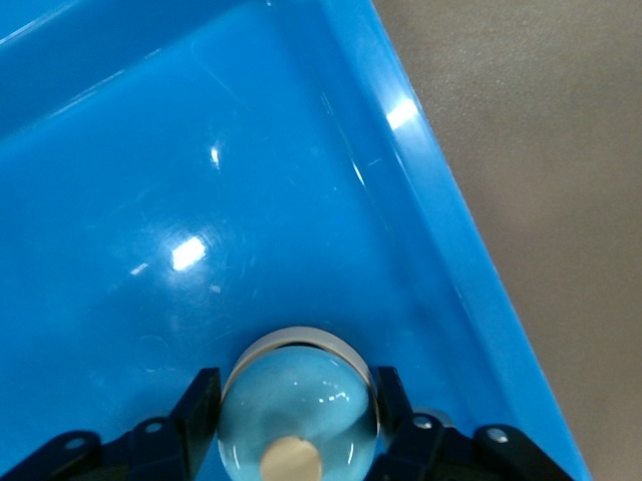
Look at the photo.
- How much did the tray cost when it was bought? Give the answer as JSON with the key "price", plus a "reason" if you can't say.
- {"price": null, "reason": "The photo can't show what the tray cost."}
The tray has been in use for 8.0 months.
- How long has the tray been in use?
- 8.0 months
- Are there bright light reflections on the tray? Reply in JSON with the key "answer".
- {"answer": "yes"}
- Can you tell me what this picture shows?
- A shiny, light-coloured domed object with a beige knob sits between two black gripper fingers, above a glossy tray on a brownish surface.
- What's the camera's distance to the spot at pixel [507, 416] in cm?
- 13.2 cm
